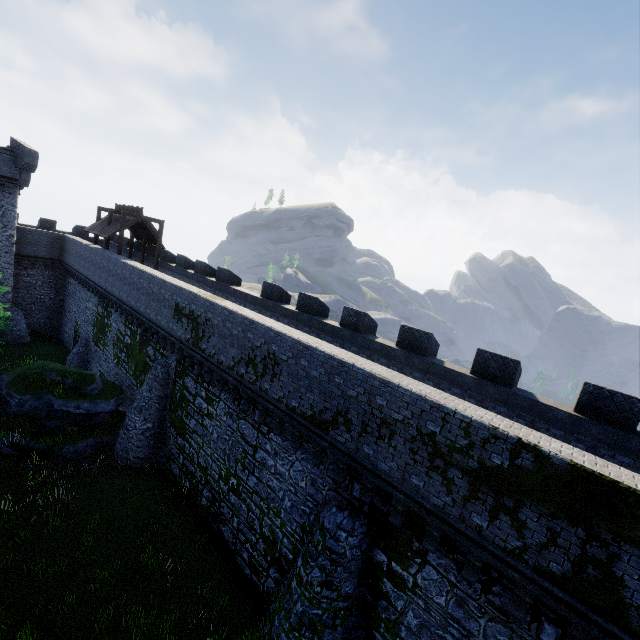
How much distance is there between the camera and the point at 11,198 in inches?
1059

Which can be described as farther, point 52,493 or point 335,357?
point 52,493

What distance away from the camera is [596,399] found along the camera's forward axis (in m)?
9.13

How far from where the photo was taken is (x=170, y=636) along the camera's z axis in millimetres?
10469

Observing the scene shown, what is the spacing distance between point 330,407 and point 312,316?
6749mm

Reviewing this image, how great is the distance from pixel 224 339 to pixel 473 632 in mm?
11814

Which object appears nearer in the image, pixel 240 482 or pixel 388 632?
pixel 388 632

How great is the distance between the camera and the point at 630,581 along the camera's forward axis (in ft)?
18.3

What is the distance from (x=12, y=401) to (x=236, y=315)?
592 inches

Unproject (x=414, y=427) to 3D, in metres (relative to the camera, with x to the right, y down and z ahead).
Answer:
(2.41, 2.74, 8.15)

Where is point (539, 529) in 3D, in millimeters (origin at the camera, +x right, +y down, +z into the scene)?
(4413, 4212, 6434)

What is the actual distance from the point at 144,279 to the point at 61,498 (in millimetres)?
11538

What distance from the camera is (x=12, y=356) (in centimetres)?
2634

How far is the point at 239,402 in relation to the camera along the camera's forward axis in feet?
44.9

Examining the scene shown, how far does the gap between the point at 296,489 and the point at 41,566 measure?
386 inches

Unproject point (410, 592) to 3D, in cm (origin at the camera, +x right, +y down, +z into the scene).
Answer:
(245, 738, 866)

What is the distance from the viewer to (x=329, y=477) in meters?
10.5

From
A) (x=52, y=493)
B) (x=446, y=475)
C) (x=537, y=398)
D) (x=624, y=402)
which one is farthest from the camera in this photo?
(x=52, y=493)

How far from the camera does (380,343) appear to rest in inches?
524

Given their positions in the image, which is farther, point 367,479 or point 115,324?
point 115,324

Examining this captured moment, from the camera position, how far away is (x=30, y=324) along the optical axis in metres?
32.3

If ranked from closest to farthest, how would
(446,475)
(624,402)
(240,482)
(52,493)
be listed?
(446,475) < (624,402) < (240,482) < (52,493)

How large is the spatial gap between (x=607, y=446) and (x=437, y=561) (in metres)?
5.60
